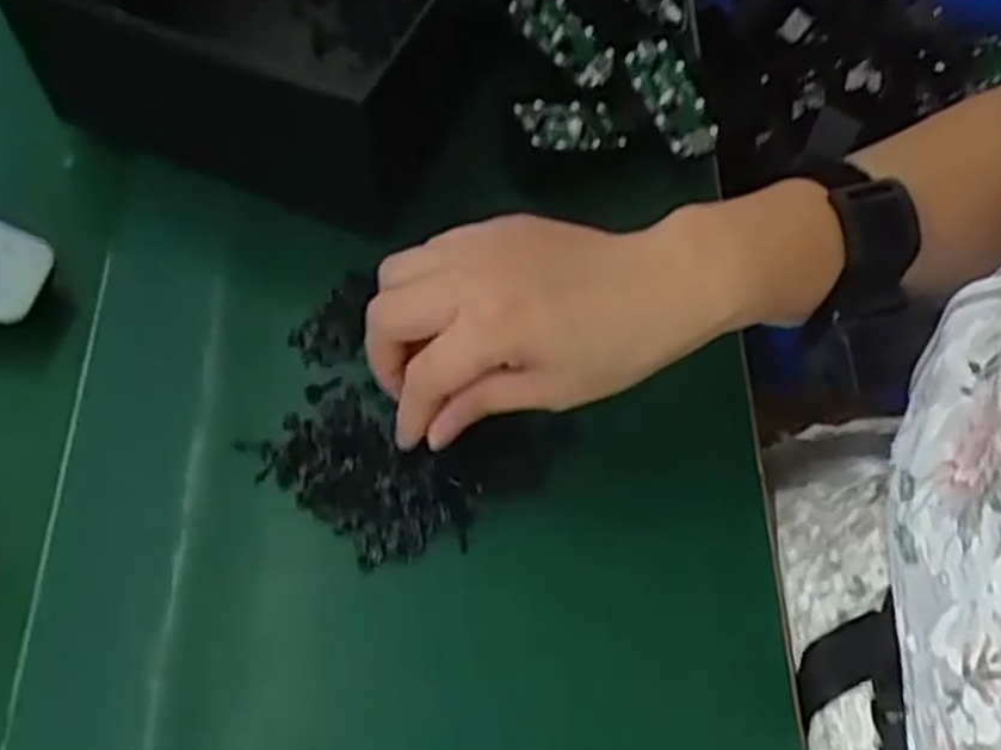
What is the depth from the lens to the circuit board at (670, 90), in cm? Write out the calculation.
Edge pixels: (642, 39), (701, 157)
Real size across the line of sight ≈ 6.9 cm
Apparent size = √((701 - 642)² + (157 - 39)²) = 132 px
Focal length ≈ 900 px
Distance from the camera = focal length × real size / apparent size = 900 × 6.9 / 132 = 47.0 cm
